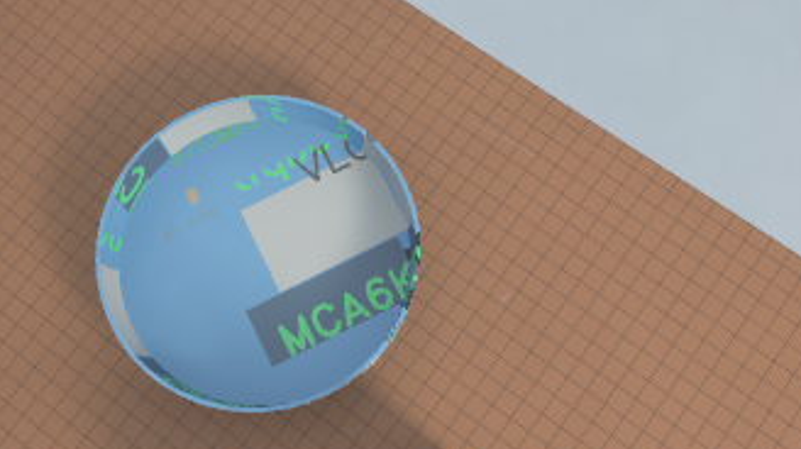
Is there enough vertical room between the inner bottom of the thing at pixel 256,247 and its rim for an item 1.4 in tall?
no
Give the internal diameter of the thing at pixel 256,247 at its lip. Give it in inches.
5.7
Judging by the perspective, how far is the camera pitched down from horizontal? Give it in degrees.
75
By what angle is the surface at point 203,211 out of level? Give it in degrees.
0
